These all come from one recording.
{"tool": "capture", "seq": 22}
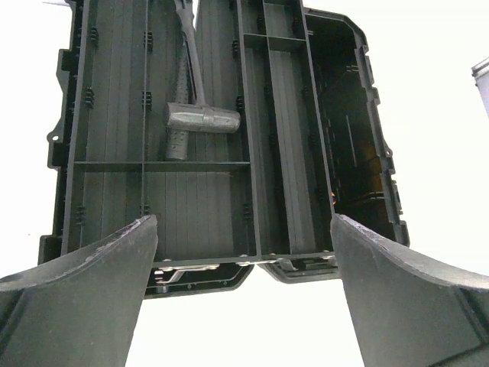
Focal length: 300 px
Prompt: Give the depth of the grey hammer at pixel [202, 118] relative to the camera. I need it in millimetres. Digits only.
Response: 267

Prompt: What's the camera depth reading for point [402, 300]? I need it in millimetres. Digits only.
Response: 82

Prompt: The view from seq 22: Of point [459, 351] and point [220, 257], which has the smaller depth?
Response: point [459, 351]

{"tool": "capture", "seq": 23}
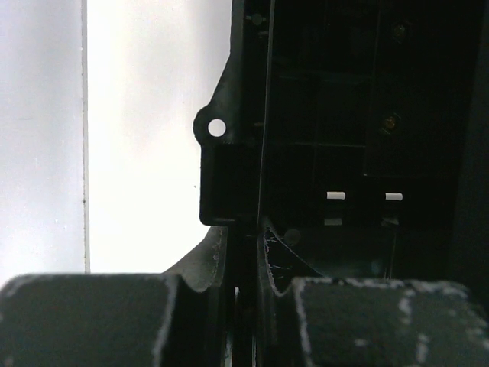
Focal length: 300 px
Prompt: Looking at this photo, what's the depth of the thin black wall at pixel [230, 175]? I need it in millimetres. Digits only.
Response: 121

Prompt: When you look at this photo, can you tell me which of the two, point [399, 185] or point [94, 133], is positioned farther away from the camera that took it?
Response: point [94, 133]

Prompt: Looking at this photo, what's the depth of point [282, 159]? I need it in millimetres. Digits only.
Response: 143

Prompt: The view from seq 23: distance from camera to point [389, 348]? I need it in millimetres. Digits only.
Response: 30

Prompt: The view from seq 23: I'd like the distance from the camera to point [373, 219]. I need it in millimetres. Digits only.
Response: 151

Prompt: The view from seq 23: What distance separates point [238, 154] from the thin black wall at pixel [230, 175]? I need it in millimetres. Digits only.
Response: 9

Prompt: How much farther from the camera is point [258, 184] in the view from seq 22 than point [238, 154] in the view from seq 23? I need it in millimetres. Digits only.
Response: 225

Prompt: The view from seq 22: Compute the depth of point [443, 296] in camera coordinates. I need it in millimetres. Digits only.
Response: 65

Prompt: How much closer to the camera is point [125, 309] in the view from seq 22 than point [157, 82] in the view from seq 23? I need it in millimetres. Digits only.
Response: 244

